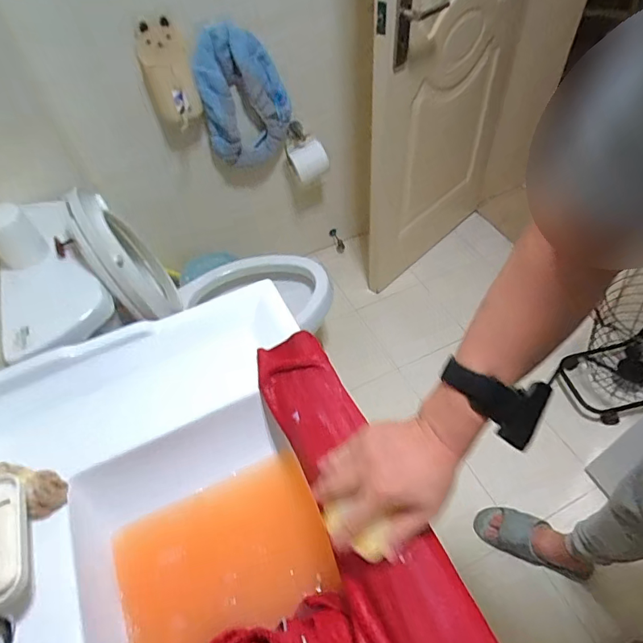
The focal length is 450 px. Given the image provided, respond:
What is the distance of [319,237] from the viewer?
6.224 ft

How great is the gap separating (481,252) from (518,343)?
1570mm

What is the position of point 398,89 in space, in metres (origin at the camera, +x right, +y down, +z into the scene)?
(0.201, -0.604, 1.165)

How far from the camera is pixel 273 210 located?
1691mm

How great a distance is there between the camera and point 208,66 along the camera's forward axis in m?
1.210

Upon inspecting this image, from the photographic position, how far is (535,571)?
1204 mm

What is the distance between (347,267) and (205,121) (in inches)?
36.80

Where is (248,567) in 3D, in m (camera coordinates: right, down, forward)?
(-0.092, 0.309, 0.563)

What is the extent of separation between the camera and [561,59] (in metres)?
1.717

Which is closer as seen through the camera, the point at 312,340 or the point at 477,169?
the point at 312,340

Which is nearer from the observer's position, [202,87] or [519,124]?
[202,87]

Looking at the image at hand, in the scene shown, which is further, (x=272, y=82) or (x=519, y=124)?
(x=519, y=124)

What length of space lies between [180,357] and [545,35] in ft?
5.602

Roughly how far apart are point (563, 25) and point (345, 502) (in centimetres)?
187.0

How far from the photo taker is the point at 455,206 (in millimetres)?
1835

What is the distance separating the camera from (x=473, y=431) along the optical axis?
17.26 inches

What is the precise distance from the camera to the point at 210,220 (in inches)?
62.61

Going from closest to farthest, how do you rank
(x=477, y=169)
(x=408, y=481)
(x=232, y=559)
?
(x=408, y=481) < (x=232, y=559) < (x=477, y=169)

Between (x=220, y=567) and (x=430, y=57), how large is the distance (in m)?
1.253

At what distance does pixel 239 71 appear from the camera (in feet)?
4.126

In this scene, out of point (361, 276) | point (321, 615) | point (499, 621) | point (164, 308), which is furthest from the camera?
point (361, 276)

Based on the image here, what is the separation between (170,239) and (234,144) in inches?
15.73

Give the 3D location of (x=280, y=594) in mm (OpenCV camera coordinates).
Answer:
(-50, 333, 547)
